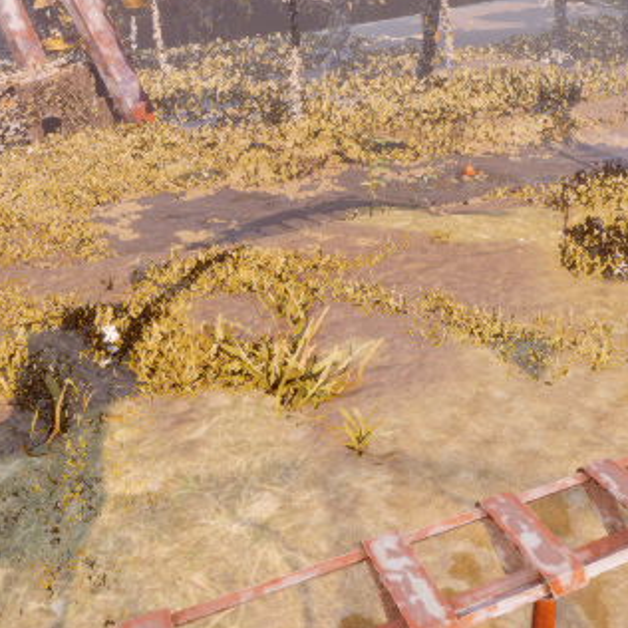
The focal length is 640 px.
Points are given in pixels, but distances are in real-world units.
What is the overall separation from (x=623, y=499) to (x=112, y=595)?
6174mm

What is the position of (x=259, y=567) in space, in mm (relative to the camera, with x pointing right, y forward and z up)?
(-532, 6997, -2520)

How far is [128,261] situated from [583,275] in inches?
409

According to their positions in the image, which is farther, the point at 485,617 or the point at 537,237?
the point at 537,237

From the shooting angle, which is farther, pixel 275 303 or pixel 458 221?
pixel 458 221

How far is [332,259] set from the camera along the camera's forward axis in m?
14.7

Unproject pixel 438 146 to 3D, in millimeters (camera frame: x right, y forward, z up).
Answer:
(5757, 28173, 7815)

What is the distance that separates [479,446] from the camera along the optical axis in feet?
28.1

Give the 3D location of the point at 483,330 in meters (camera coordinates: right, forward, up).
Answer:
(2.90, 10.77, -0.22)

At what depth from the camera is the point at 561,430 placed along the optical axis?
28.5ft

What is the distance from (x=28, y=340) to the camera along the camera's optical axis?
39.0 ft

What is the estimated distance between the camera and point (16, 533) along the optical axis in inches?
298

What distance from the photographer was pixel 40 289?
1413cm

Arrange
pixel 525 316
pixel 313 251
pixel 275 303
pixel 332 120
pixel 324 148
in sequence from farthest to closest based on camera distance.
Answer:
pixel 332 120 → pixel 324 148 → pixel 313 251 → pixel 275 303 → pixel 525 316

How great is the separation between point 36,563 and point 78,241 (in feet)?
40.8

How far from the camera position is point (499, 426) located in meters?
8.94

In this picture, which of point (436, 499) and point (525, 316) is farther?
point (525, 316)

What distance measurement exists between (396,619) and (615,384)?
930cm

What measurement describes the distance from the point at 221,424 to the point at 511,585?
26.1 ft

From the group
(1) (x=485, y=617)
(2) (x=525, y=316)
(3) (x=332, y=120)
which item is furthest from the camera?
(3) (x=332, y=120)

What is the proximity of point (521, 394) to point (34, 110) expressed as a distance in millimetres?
29506

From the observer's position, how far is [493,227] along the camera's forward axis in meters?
16.5

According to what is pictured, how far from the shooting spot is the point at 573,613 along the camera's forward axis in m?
6.39
